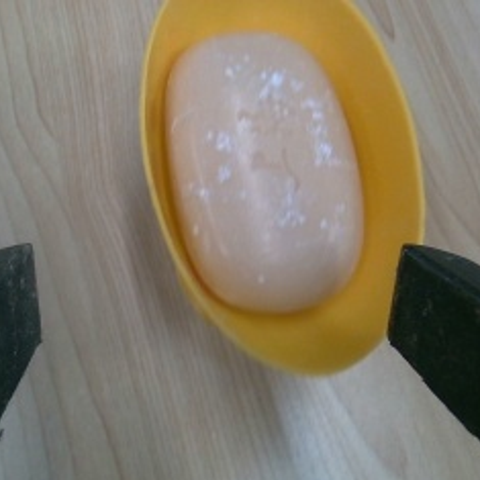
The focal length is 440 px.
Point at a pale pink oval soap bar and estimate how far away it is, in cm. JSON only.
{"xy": [264, 178], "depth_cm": 12.7}
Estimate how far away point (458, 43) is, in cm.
18.8
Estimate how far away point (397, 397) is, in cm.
15.9
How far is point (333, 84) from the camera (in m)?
0.143
